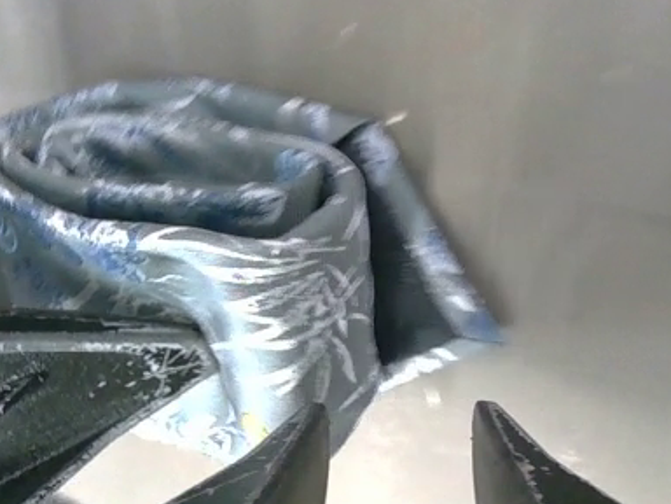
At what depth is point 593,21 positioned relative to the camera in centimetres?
12.5

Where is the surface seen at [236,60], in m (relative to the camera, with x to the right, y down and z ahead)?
(-0.023, -0.046, 0.174)

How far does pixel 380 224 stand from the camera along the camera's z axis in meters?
0.164

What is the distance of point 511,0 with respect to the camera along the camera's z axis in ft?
0.434

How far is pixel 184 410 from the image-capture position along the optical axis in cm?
16.4

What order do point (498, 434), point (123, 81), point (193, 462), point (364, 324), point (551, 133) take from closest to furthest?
point (498, 434)
point (551, 133)
point (364, 324)
point (123, 81)
point (193, 462)

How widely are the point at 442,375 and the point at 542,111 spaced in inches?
2.82

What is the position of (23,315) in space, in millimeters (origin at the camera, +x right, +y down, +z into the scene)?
(-60, 13, 139)

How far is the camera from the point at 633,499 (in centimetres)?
15.5

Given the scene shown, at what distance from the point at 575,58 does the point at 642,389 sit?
72mm

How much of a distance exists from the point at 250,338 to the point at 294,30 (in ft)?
0.234

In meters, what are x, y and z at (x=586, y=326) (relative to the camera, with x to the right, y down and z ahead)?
(0.056, 0.016, 0.146)

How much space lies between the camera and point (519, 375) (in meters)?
0.160

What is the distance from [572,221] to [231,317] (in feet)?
0.237

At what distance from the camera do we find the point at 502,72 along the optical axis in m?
0.138

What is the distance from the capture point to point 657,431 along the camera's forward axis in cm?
14.5

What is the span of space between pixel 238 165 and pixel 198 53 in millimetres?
38

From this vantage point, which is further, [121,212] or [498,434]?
[121,212]

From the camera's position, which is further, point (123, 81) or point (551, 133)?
point (123, 81)

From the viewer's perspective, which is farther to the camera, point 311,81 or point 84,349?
point 311,81

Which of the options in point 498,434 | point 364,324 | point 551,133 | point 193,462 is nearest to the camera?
point 498,434

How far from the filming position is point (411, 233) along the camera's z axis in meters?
0.161

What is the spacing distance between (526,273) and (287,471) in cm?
7.5
